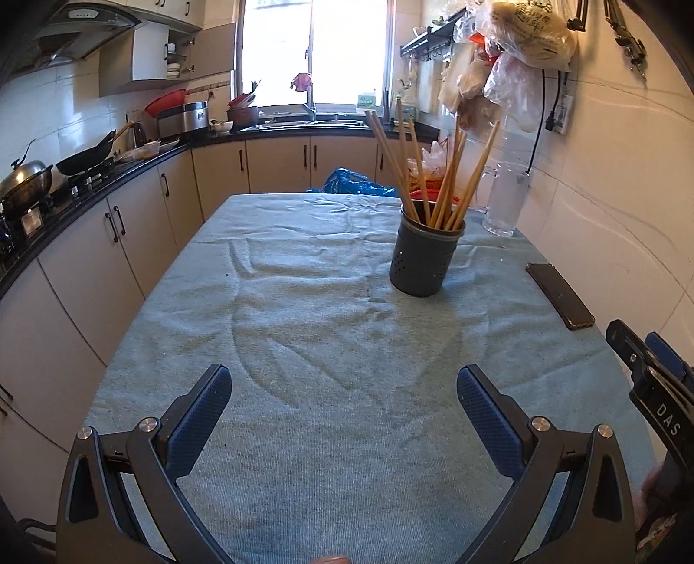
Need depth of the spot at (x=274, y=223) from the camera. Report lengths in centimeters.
I'd say 46.9 centimeters.
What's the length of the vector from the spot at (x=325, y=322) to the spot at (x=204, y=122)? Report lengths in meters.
Roughly 1.640 meters in a straight line.
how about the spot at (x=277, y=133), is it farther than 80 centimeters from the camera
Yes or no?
yes
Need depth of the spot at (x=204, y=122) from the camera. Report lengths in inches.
It's roughly 48.5 inches from the lens.
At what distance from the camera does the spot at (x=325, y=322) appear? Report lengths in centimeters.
Approximately 29.3 centimeters.
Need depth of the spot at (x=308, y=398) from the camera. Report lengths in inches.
Close to 8.7 inches.
